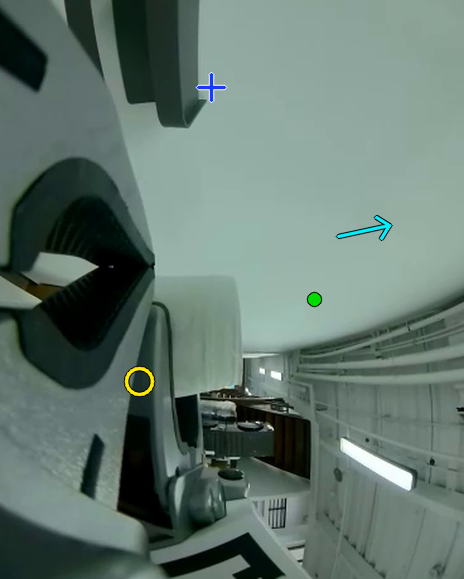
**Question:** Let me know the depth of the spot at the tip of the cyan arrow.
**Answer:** 32.7 cm.

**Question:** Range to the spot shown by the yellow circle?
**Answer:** 7.9 cm.

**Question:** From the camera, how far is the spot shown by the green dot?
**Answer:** 80.2 cm.

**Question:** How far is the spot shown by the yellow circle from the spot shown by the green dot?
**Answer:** 83.0 cm.

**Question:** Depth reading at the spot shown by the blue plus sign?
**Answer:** 14.1 cm.

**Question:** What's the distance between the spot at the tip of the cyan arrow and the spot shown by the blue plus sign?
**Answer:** 42.9 cm.

